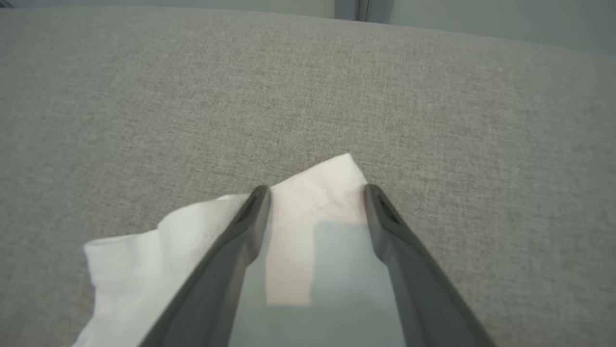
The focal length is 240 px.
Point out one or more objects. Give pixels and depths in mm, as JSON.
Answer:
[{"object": "white sleeve", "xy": [134, 260], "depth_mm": 97}]

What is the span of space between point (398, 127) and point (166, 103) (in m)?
0.123

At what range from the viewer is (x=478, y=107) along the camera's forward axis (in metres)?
0.119

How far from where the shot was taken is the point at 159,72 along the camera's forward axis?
0.137 m

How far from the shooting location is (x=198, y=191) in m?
0.108

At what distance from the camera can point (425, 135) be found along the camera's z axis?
114mm

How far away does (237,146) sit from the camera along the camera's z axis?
0.116m

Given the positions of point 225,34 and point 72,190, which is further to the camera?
point 225,34

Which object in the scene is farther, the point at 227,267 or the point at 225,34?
the point at 225,34

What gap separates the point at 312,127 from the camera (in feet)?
0.388

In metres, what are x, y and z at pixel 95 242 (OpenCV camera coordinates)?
(-0.095, 0.031, 0.102)

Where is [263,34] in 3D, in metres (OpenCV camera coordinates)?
(-0.027, -0.086, 0.146)

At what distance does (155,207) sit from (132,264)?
2.5 cm

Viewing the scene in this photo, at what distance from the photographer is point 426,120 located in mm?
117

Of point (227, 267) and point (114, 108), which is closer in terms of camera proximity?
point (227, 267)

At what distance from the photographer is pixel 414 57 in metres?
0.134

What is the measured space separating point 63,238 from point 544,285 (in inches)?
8.17

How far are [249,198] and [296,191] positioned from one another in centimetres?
2.1
